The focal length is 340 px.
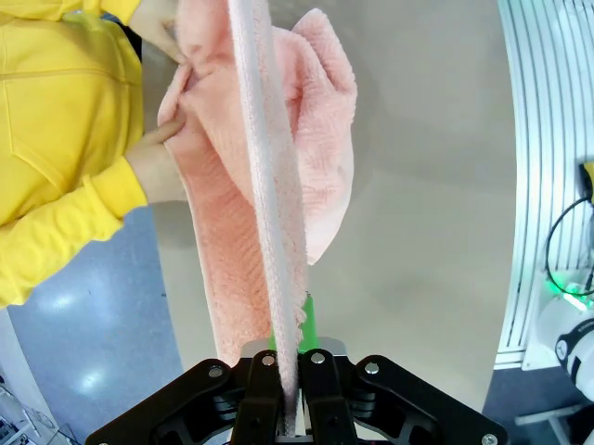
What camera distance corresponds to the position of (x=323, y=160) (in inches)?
16.75

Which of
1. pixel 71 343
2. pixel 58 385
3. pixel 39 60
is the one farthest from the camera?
pixel 58 385

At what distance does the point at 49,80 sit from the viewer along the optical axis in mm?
352

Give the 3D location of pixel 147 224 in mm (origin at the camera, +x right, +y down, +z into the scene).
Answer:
(-758, -15, 1602)

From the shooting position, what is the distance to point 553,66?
47.0 centimetres

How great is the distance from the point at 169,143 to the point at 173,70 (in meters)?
0.169

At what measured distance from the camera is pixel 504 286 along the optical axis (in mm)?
456

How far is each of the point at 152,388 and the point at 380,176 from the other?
2.090 metres

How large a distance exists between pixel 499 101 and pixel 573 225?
1.156 ft

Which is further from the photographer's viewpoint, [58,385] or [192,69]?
[58,385]

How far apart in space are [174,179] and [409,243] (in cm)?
34.6

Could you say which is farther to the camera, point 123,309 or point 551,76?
point 123,309

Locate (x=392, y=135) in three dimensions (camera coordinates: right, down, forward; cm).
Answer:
(13.5, -13.0, 45.0)

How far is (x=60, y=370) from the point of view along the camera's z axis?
2.142 meters

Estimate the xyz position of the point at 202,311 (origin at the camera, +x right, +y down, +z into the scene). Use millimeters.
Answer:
(-171, 154, 587)

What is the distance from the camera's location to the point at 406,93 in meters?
0.431

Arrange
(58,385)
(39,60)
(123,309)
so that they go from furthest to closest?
(58,385) > (123,309) > (39,60)

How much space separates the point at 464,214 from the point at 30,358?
11.415 ft

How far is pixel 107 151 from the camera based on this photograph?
497 mm

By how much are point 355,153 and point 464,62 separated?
0.704 ft

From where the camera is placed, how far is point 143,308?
173.2cm

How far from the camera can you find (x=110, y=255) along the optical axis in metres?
1.708
